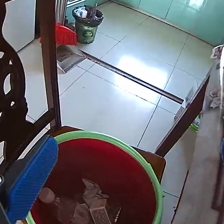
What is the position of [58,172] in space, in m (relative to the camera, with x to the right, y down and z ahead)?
(-0.117, 0.133, 0.412)

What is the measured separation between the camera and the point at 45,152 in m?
0.104

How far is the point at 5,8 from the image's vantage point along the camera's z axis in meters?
0.316

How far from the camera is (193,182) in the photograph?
0.299 metres

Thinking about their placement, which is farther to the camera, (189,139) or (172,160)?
(189,139)

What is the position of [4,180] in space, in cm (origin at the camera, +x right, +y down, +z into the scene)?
(-4.8, 3.2, 7.7)

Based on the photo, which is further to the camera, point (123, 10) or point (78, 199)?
point (123, 10)

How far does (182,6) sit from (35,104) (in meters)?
2.128

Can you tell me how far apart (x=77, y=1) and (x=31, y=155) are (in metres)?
1.996

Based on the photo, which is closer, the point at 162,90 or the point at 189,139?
the point at 189,139

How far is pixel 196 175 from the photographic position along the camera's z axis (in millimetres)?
304

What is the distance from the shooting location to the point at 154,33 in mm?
2191

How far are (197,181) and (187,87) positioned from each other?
1494 mm

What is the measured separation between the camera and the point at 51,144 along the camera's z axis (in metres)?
0.110

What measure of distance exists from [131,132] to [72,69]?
0.672 metres

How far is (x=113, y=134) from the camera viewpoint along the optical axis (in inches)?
48.15

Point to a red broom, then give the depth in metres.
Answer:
[65, 34], 1.453 metres

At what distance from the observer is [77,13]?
1.550m

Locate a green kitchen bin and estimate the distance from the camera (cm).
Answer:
(88, 26), 159.9 cm
